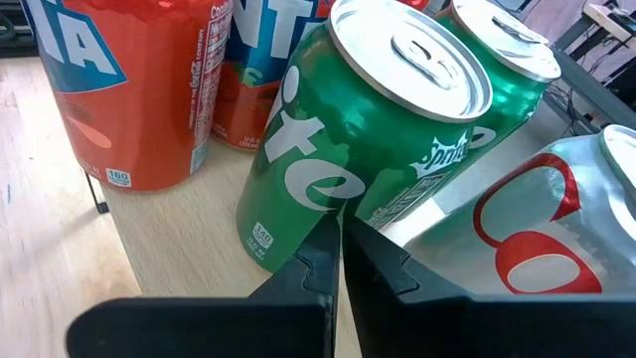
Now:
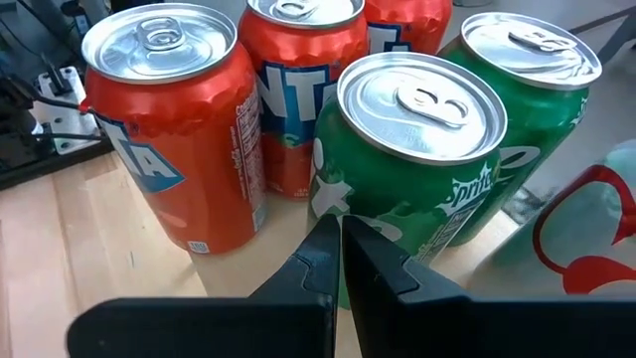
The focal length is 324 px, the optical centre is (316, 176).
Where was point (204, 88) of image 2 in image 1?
out of view
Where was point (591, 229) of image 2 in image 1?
[534, 207]
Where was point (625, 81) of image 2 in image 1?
hidden
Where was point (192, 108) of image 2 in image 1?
out of view
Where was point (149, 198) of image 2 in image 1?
[64, 100]
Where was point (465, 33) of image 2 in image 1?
[456, 5]
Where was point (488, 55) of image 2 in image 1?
[476, 30]
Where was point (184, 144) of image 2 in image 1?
[137, 32]
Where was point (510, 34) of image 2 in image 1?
[494, 17]
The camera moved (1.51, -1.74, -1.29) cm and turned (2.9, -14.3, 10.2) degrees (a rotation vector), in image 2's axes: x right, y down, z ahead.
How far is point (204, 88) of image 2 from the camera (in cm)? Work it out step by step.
In image 1: out of view, so can't triangulate
Estimated depth ≈ 11.3 cm
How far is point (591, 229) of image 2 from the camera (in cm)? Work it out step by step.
In image 1: (534, 207)
Lens distortion: small
With the camera's turn undone = (534, 207) rotated by (-2.9, 14.3, -10.2) degrees = (684, 176)
Shift in x = 684 − 591 = 93 px
Pixels from centre = 684 − 316 = 368 px
Depth = (focal length × move right − pixels from centre × move ahead) ÷ shift = (324 × 1.51 − 368 × (-1.29)) ÷ 93 = (489.24 − (-474.72)) ÷ 93 = 963.96 ÷ 93 = 10.4 cm
